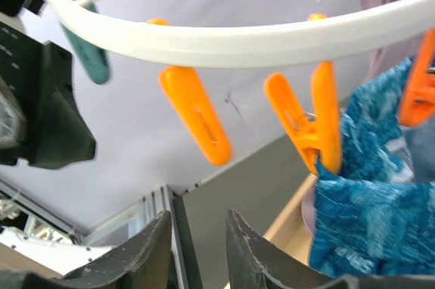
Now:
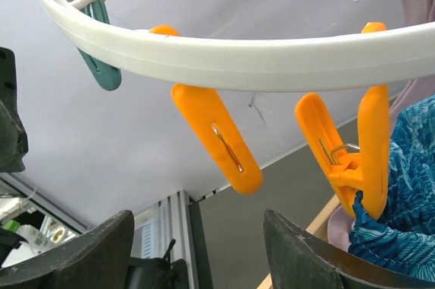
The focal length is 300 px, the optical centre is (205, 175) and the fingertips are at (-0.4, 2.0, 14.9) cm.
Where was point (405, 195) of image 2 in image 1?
[356, 156]
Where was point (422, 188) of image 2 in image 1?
[369, 150]
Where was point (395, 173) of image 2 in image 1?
[347, 138]
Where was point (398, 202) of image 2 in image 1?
[351, 162]
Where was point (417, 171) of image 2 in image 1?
[364, 137]
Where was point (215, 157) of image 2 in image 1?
[194, 132]
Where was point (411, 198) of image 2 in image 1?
[360, 158]
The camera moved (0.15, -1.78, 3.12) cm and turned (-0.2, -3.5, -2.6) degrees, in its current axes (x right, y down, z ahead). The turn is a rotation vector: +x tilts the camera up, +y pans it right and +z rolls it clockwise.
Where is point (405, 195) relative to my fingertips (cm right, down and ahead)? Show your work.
Same point in image 1: (356, 156)
Lens distortion: small
Corrected for the turn = (356, 156) rotated by (0.2, 3.5, 2.6) degrees = (381, 162)
Parallax in y = 162 - 195 = -33 px
Pixels from centre = 162 - 175 = -13 px
Depth = (focal length · move down - pixels from centre · move ahead) / parallax = (300 · (-1.78) - (-13) · 3.12) / (-33) = (-534 - (-40.56)) / (-33) = -493.44 / (-33) = 15.0 cm
Right of the camera ≈ 10.2 cm
Down from the camera ≈ 1.0 cm
From the fingertips = (right, down, depth) - fingertips = (10.2, 1.0, 15.0) - (-0.4, 2.0, 14.9) = (10.6, -1.0, 0.1) cm
If I closed now, would that point be between the fingertips? no
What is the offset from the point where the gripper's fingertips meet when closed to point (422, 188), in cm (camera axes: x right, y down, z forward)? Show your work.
Same point in image 1: (369, 150)
Lens distortion: small
Corrected for the turn = (369, 150) rotated by (0.2, 3.5, 2.6) degrees = (395, 156)
Parallax in y = 156 - 188 = -32 px
Pixels from centre = 156 - 175 = -19 px
Depth = (focal length · move down - pixels from centre · move ahead) / parallax = (300 · (-1.78) - (-19) · 3.12) / (-32) = (-534 - (-59.28)) / (-32) = -474.72 / (-32) = 14.8 cm
Right of the camera ≈ 10.9 cm
Down from the camera ≈ 0.6 cm
From the fingertips = (right, down, depth) - fingertips = (10.9, 0.6, 14.8) - (-0.4, 2.0, 14.9) = (11.3, -1.4, -0.1) cm
If I closed now, would that point be between the fingertips? no
